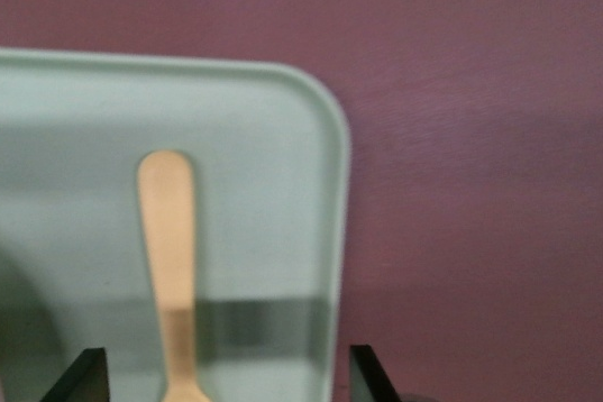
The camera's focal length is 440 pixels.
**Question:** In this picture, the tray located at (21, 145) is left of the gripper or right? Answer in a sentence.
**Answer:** To line up with the tray located at (21, 145), the gripper must shift left.

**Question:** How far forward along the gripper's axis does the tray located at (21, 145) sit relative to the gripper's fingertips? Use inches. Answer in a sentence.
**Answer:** Along the tool axis, the tray located at (21, 145) sits beyond the tool tip by 1.0 inches.

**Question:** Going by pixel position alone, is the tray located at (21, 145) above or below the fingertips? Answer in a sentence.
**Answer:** In the image, the tray located at (21, 145) is above the fingertips.

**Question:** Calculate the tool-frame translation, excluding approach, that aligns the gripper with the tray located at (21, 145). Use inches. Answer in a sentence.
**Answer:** In gripper coordinates, pointing the fingers straight at the tray located at (21, 145) calls for a shift of 3.4 inches to the left and 3.1 inches up.

